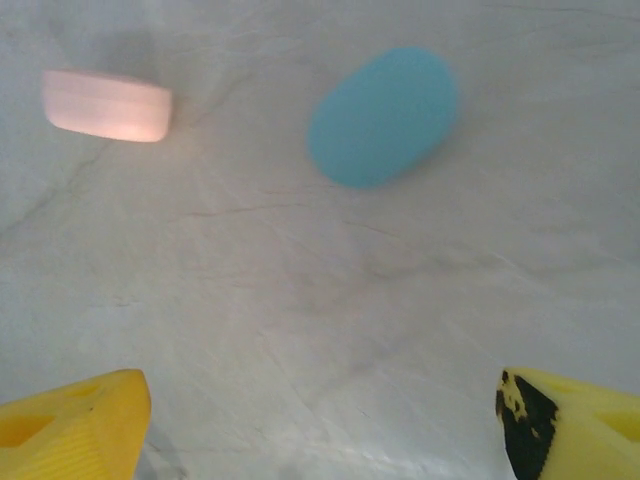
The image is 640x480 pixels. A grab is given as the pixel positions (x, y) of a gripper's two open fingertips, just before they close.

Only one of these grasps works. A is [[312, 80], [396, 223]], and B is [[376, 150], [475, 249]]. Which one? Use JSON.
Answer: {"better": "A", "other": "finger_hits_object"}

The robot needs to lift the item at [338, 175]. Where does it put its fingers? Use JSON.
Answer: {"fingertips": [[348, 66], [420, 195]]}

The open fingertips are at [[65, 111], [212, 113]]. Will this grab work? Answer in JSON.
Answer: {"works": true}

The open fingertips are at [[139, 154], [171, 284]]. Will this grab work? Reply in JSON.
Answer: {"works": false, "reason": "finger_hits_object"}

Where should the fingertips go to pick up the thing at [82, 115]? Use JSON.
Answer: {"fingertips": [[135, 64], [135, 168]]}

